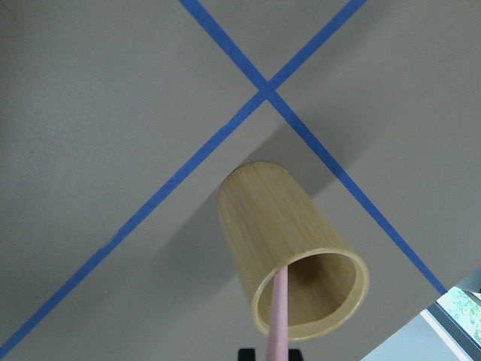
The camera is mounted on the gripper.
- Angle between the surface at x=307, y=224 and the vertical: 0 deg
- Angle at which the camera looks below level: 60 deg
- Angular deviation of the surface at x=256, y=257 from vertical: 1 deg
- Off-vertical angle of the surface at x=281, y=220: 0 deg
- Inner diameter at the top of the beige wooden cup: 0.074 m
